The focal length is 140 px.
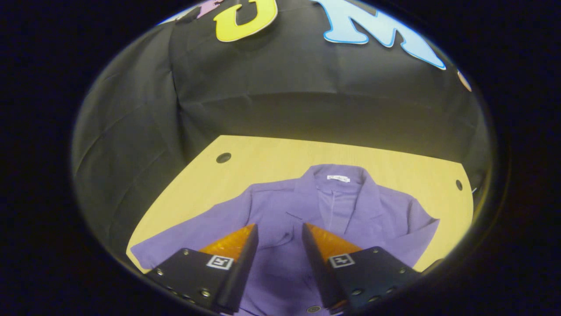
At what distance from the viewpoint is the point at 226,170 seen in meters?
0.389

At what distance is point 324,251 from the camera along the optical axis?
83mm

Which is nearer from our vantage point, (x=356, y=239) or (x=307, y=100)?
(x=356, y=239)

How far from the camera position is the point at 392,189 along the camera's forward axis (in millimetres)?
245

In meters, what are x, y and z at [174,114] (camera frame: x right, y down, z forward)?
(-0.646, -0.320, 0.626)

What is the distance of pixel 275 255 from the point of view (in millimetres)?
182

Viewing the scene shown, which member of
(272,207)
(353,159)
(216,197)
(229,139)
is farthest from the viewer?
(229,139)

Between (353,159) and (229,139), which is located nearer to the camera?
(353,159)

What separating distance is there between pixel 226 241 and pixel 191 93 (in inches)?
28.36

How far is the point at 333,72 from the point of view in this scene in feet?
0.920

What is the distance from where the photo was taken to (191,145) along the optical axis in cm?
78.5

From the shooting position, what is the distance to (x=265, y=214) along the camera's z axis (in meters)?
0.248

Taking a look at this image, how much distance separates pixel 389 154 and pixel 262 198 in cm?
40.9

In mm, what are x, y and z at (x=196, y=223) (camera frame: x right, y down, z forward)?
(-182, 150, 236)

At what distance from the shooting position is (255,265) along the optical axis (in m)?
0.166

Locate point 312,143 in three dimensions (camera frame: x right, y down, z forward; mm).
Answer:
(101, -68, 454)

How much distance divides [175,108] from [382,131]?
1.014m

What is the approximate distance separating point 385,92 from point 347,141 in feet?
0.712

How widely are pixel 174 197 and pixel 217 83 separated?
19.23 inches

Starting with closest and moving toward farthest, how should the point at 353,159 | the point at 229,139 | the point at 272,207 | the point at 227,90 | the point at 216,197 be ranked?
1. the point at 272,207
2. the point at 216,197
3. the point at 353,159
4. the point at 227,90
5. the point at 229,139

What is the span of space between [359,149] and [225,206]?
1.361 ft

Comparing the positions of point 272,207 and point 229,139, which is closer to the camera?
point 272,207

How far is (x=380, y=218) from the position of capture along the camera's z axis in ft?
0.681
